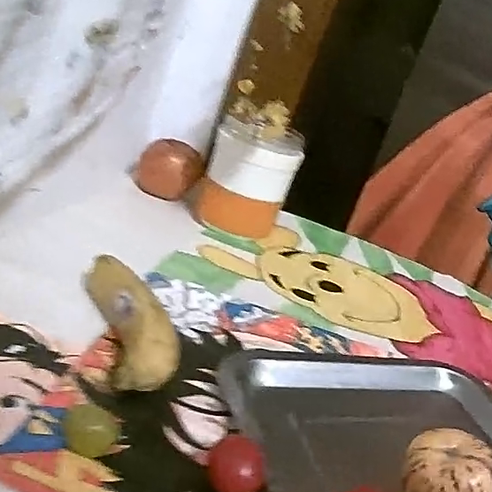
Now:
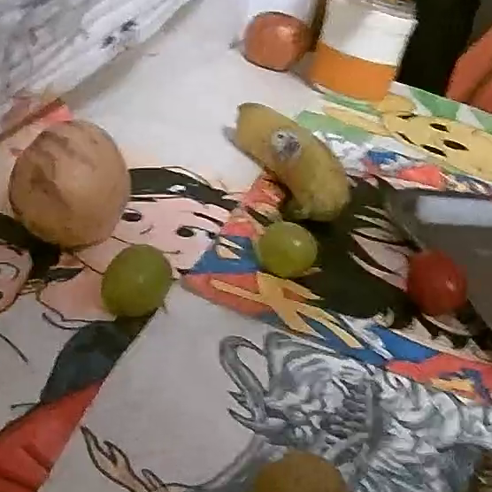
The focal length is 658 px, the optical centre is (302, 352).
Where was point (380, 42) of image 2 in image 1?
[262, 179]
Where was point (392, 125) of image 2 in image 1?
[268, 265]
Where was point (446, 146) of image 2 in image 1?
[320, 288]
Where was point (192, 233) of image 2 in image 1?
[13, 403]
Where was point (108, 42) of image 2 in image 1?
out of view
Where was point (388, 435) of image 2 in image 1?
out of view
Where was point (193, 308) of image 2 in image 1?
out of view
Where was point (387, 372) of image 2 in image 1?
out of view
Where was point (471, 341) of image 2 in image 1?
out of view
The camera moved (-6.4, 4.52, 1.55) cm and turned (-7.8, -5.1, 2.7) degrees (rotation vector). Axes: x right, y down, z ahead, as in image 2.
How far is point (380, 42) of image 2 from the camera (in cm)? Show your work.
Match in image 1: (262, 179)
Lens distortion: too large to triangulate
Depth ≈ 54.6 cm
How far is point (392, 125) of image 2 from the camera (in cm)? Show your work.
Match in image 1: (268, 265)
Lens distortion: too large to triangulate
Depth ≈ 55.4 cm
